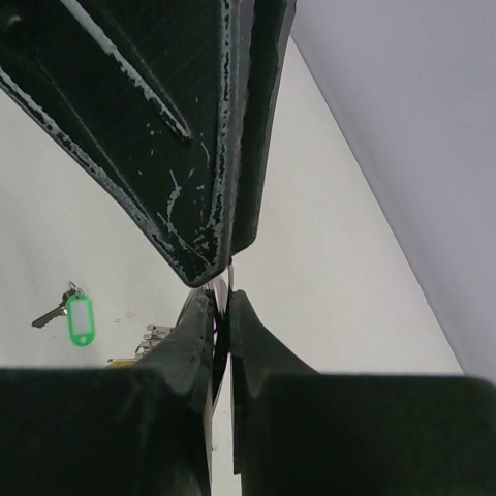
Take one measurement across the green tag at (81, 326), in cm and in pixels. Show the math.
True span: about 4.6 cm
Edges: (77, 295), (84, 345)
Span in the image = sqrt((84 - 77)^2 + (345 - 295)^2) = 50 px
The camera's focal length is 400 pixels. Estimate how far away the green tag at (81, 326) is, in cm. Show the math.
Distance = focal length * true span / span in the image = 400 * 4.6 / 50 = 36.8 cm
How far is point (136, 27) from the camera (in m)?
0.089
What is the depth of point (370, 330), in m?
0.570
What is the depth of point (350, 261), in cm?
60.4
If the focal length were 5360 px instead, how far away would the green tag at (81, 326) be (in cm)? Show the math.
Distance = focal length * true span / span in the image = 5360 * 4.6 / 50 = 493.1 cm
